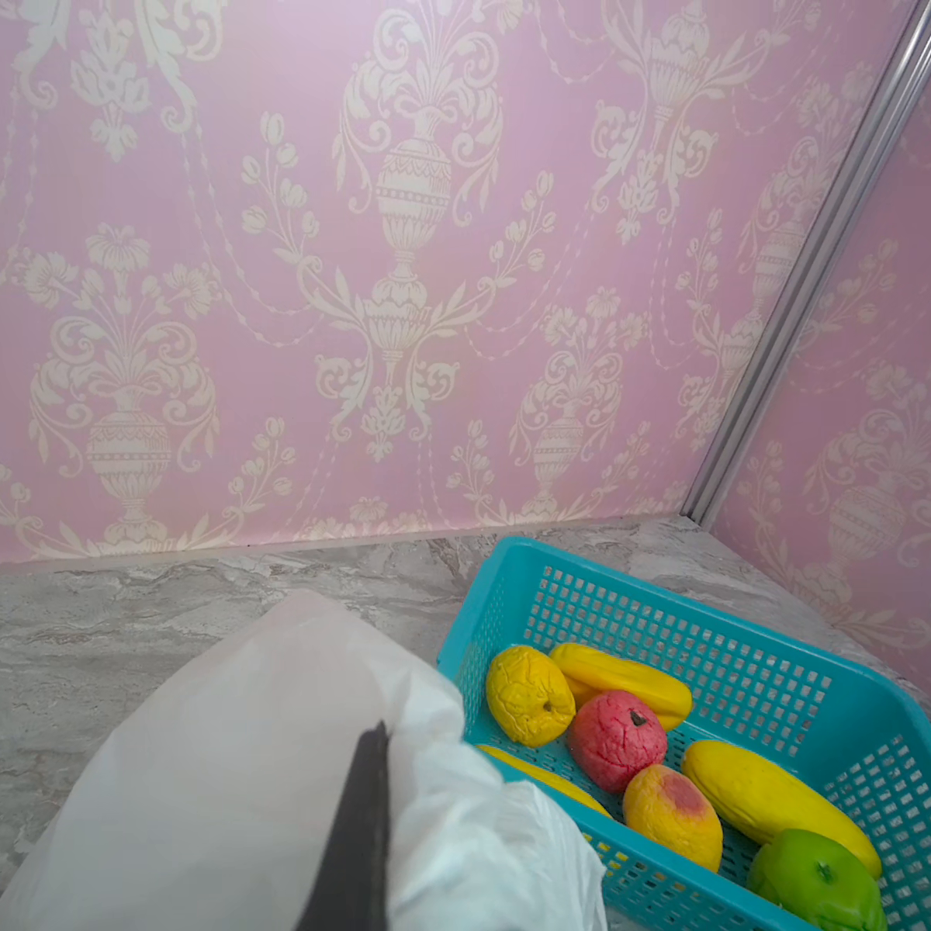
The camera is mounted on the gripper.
Wedging a spacer between the green fruit located at (807, 874) and the red fruit located at (615, 738), should it be placed just left or right of the green fruit located at (807, 874) in the image?

Left

If the image were flipped so that left becomes right, which side of the yellow oblong fruit located at (755, 793) would the red fruit located at (615, 738) be on, right or left?

Right

Counting pixel rows from the top of the image, which of the yellow round fruit located at (532, 706) or the green fruit located at (807, 874) has the lower row index?

The yellow round fruit

If the items were listed from top to bottom as they appear in the image, would the green fruit located at (807, 874) come after the yellow round fruit located at (532, 706)?

Yes

Which way, right or left, would the yellow round fruit located at (532, 706) travel in the picture if someone kicked it straight away from the yellow oblong fruit located at (755, 793)?

Left

If you were aiming the camera, would you swing it right or left to put the green fruit located at (807, 874) dead centre?

Right

